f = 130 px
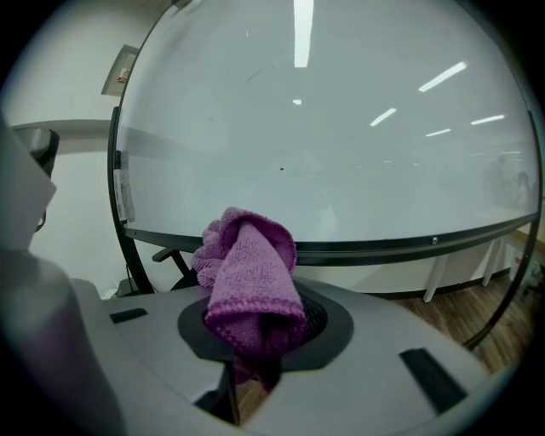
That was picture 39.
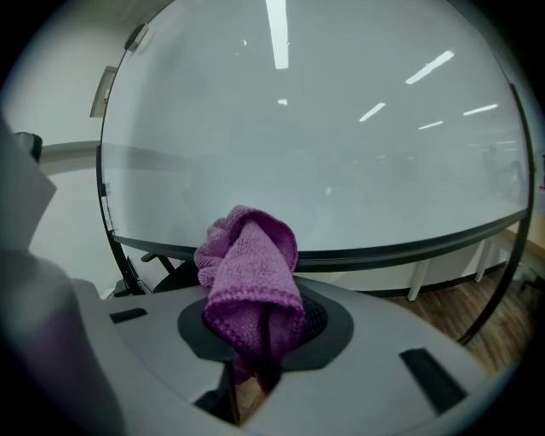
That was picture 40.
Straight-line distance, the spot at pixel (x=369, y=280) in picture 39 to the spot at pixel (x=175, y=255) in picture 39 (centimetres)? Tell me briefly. Estimated: 125.7 cm.
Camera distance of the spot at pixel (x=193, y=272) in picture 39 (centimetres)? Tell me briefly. Approximately 66.3 cm.
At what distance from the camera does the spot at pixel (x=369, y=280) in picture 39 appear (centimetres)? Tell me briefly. 69.5 cm.
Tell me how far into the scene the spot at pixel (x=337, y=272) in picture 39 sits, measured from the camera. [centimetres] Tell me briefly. 72.1 cm from the camera.
